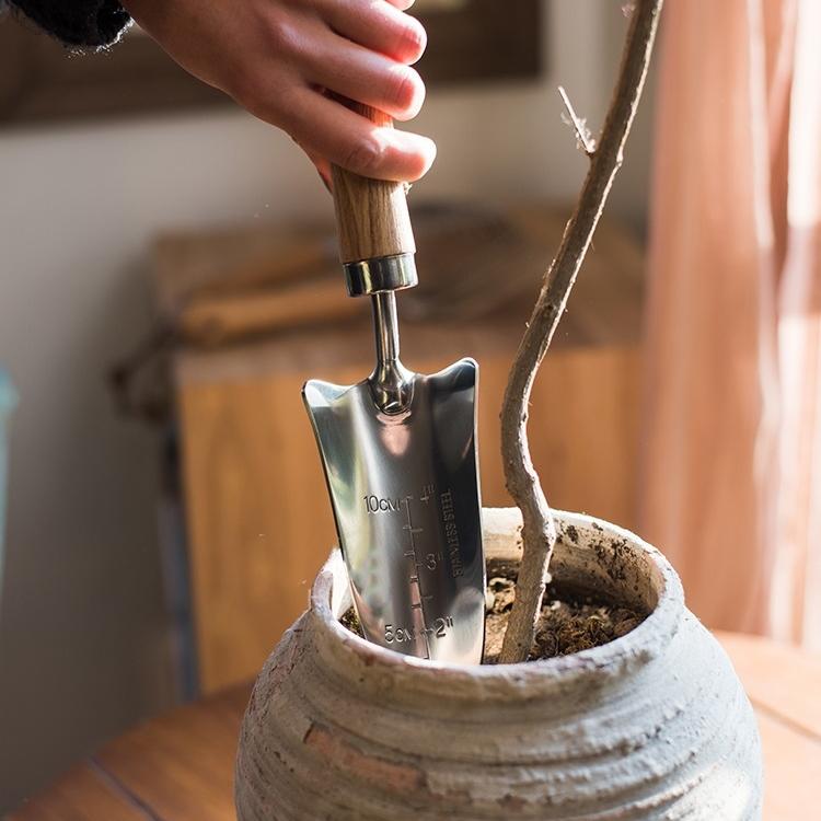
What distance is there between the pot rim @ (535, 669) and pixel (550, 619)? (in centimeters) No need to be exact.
around 12 cm

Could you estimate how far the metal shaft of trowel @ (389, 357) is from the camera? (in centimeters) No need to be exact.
around 77 cm

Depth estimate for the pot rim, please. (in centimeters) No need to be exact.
around 68 cm

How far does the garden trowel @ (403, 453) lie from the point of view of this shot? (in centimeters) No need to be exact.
around 77 cm

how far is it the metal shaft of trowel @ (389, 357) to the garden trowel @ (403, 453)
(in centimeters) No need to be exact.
around 4 cm

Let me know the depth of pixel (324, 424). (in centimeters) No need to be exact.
around 76 cm

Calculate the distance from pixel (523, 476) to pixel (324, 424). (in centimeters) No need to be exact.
around 8 cm

